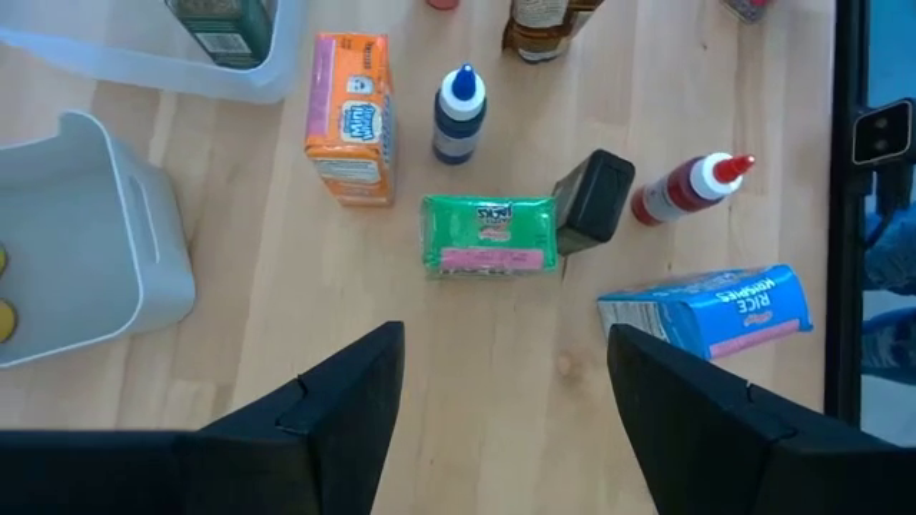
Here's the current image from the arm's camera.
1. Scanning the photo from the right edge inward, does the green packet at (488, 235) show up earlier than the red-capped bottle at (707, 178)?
No
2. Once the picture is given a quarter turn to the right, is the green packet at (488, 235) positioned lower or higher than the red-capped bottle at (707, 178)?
Higher
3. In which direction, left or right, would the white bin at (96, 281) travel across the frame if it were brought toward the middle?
Right
